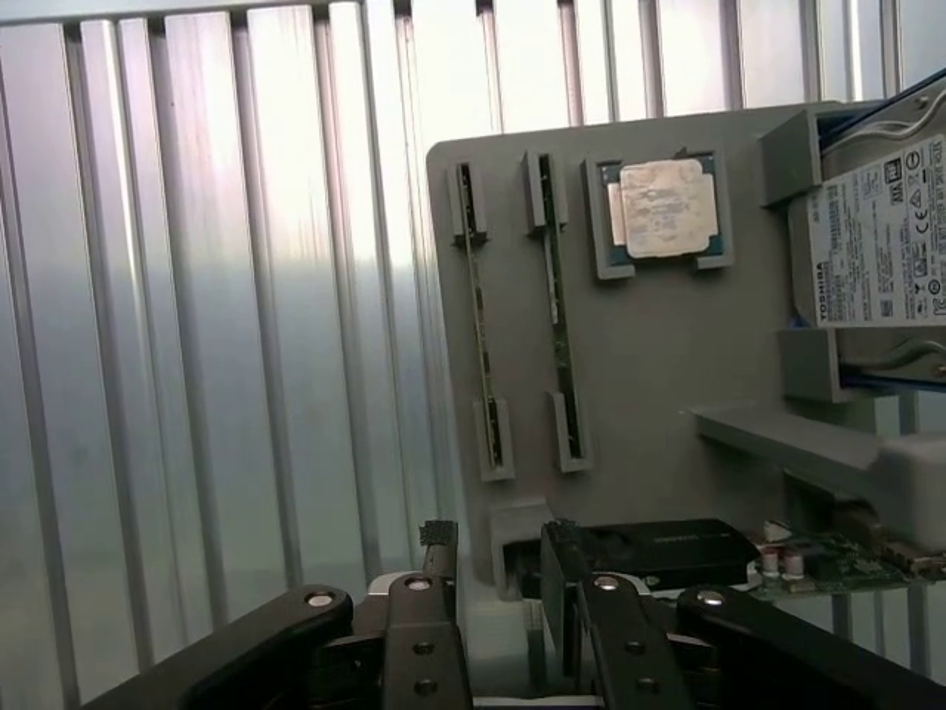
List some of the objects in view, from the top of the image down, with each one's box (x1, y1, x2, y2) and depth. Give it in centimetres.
- gray plastic tray: [427, 106, 800, 578]; 28.2 cm
- computer processor chip: [619, 158, 718, 259]; 26.6 cm

